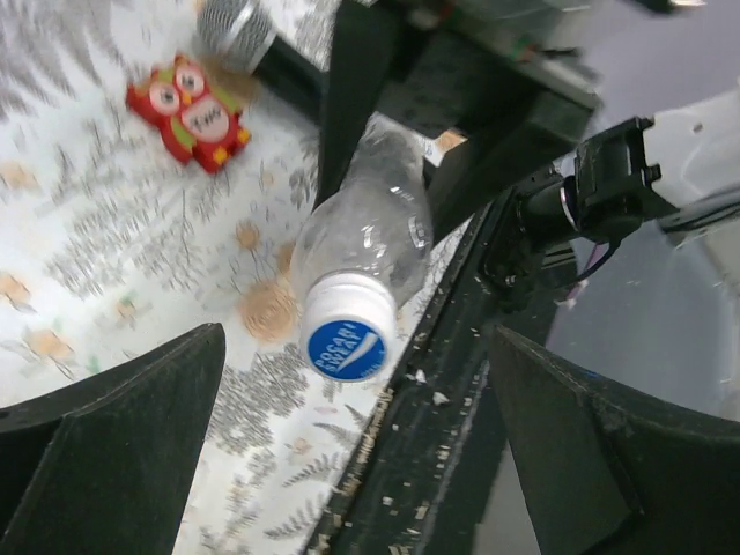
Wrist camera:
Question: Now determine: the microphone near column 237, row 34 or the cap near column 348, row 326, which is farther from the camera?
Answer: microphone

